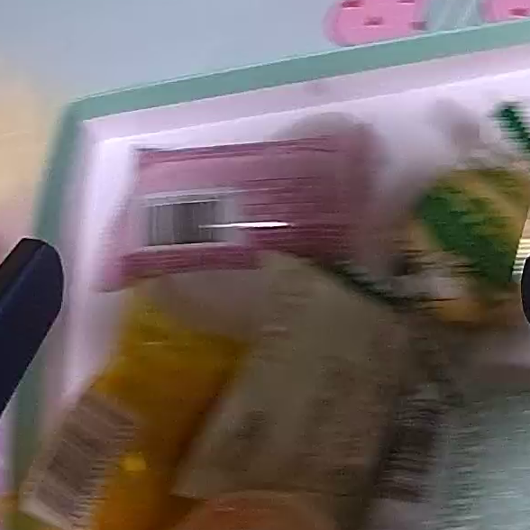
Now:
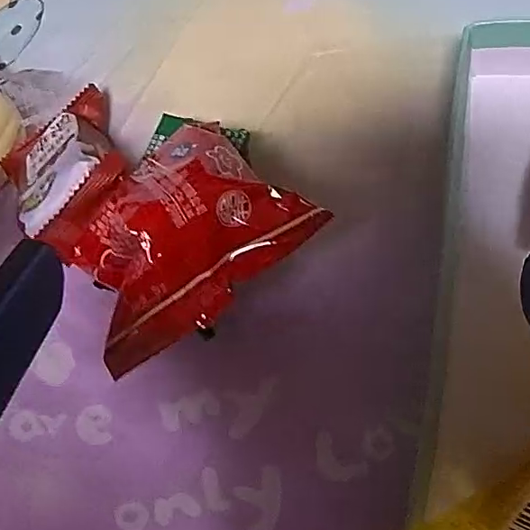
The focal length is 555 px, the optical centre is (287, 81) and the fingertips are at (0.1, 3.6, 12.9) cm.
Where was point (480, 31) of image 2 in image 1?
[85, 105]
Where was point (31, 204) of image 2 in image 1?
out of view
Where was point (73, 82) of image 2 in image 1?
out of view
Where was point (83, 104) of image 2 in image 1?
out of view
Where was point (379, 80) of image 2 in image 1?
[33, 156]
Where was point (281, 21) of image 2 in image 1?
out of view
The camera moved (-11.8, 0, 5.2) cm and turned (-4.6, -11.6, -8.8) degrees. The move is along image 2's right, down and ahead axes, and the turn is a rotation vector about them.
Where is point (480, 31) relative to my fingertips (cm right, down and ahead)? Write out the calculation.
Match in image 1: (85, 105)
Lens distortion: too large to triangulate
Depth by eye ≈ 20.5 cm
Right of the camera ≈ 7.5 cm
Down from the camera ≈ -1.9 cm
From the fingertips = (right, down, depth) - fingertips = (7.5, -1.9, 20.5) - (0.1, 3.6, 12.9) = (7.4, -5.5, 7.6) cm
Between the fingers? no
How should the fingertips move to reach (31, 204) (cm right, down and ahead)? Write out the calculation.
Match in image 1: out of view, so can't triangulate
Depth by eye ≈ 18.6 cm
Right of the camera ≈ -9.4 cm
Down from the camera ≈ 4.5 cm
From the fingertips = (right, down, depth) - fingertips = (-9.4, 4.5, 18.6) - (0.1, 3.6, 12.9) = (-9.5, 0.9, 5.7) cm
Between the fingers? no
